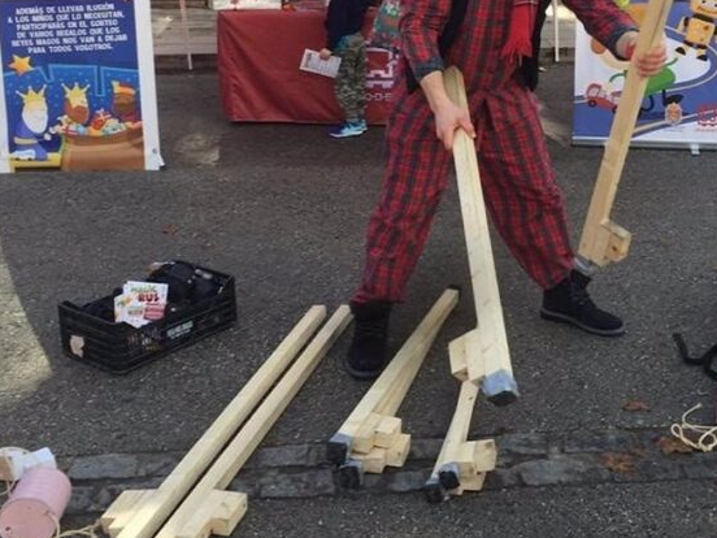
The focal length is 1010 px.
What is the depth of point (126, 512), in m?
2.93
